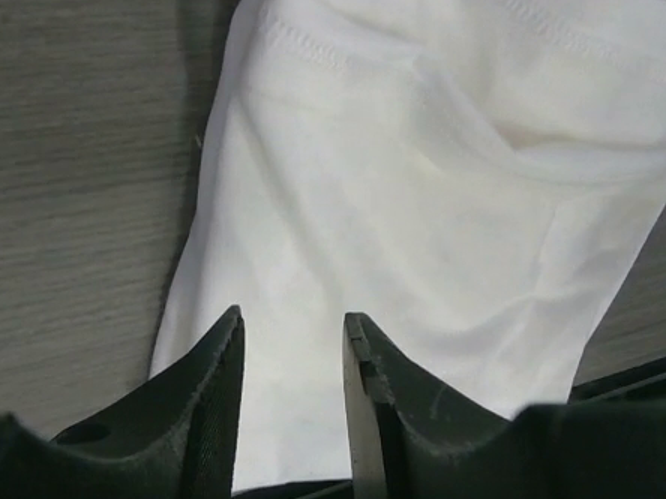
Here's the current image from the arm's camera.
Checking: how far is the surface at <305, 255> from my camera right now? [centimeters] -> 19.5 centimeters
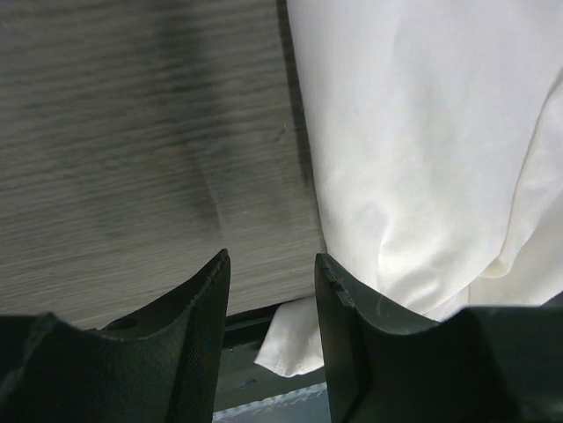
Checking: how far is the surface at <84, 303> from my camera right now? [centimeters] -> 16.6 centimeters
